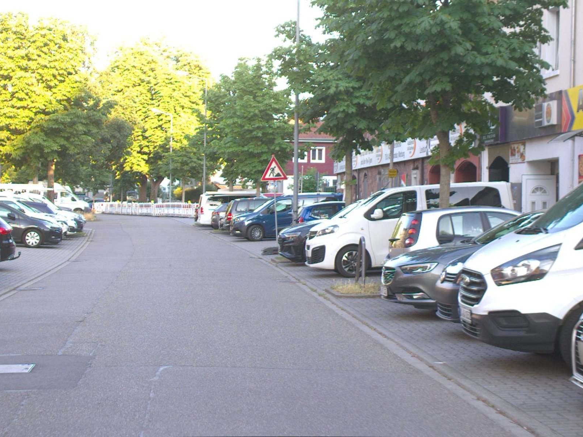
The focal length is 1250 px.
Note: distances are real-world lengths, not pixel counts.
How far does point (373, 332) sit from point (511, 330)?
530cm

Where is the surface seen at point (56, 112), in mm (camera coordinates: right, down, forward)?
(-9883, -4418, 52405)

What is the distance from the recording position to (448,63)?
19.7 meters

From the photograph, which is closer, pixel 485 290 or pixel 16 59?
pixel 485 290

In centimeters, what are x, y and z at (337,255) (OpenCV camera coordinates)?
(97, 77, 2623)

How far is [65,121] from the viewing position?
51.3 meters

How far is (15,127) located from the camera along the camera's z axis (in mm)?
50811

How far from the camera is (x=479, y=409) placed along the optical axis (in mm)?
10249

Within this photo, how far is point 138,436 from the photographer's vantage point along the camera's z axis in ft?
28.2

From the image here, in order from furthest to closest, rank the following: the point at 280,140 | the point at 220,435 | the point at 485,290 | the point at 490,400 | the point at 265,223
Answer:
the point at 280,140 → the point at 265,223 → the point at 485,290 → the point at 490,400 → the point at 220,435

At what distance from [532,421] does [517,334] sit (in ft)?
6.14

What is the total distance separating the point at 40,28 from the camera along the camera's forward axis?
53561 millimetres

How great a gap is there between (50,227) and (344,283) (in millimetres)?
17201

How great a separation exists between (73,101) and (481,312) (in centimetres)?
4275

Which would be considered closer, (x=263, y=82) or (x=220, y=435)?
(x=220, y=435)

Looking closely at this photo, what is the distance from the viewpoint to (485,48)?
2149cm

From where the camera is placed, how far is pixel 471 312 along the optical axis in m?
12.1

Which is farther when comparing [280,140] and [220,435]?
[280,140]

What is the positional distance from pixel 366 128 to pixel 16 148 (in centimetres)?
2437

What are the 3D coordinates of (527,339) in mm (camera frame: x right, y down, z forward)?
(2085, 1067, 11083)

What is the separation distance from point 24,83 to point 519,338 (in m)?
42.4

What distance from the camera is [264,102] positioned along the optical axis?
59671 millimetres

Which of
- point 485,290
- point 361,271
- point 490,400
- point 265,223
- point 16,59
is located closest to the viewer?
point 490,400
